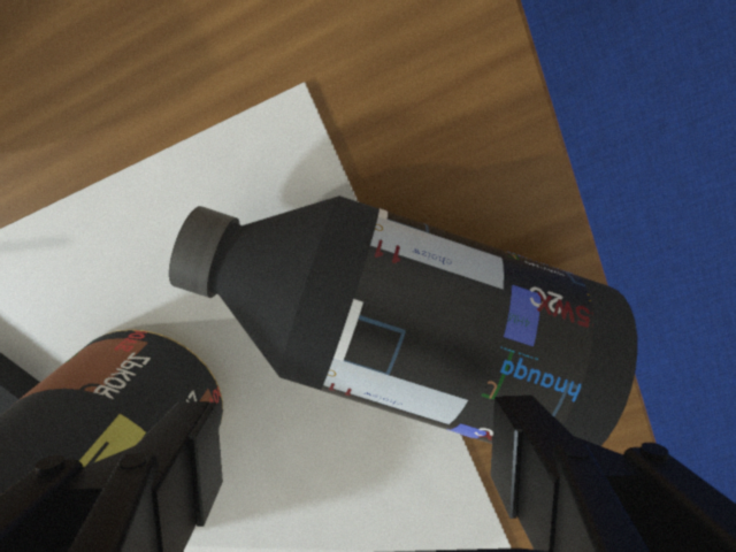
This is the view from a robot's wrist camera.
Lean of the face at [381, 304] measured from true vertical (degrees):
62 degrees
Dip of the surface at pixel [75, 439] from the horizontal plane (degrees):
90 degrees
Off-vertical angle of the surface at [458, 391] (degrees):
84 degrees
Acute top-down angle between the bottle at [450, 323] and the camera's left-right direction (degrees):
18 degrees
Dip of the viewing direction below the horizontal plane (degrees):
69 degrees
